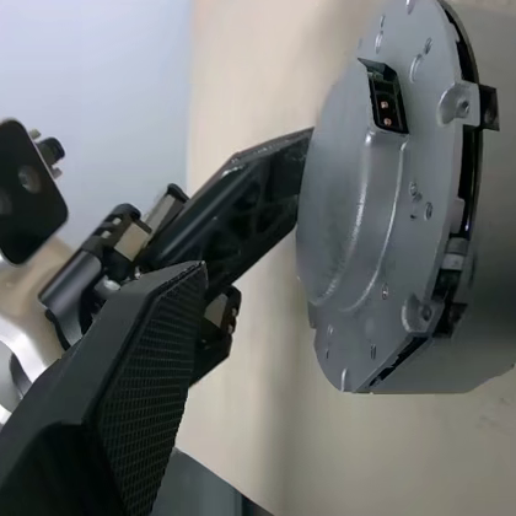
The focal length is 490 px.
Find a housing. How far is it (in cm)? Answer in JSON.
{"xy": [514, 222], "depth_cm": 7.4}
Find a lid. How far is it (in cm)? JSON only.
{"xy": [372, 235], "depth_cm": 9.2}
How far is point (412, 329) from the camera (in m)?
0.077
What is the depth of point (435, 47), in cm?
8.2
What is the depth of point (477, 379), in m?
0.091
